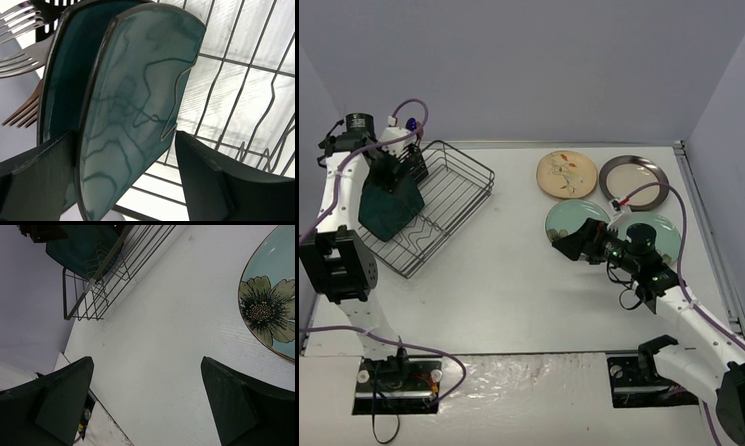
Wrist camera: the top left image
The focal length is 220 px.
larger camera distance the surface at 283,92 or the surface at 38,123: The surface at 283,92
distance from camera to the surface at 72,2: 8.0 inches
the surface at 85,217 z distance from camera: 6.5 inches
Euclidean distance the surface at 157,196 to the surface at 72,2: 13.1 inches
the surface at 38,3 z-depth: 6.8 inches
